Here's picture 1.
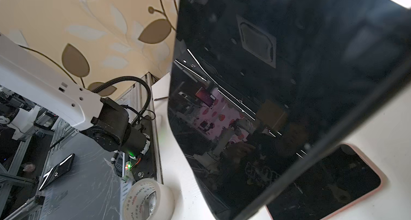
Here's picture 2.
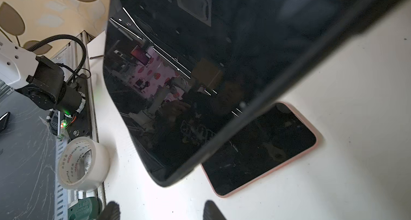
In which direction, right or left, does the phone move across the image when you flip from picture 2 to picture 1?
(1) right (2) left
1
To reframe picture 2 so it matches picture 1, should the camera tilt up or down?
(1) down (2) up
2
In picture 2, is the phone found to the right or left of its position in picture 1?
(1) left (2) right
1
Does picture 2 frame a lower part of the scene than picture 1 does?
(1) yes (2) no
1
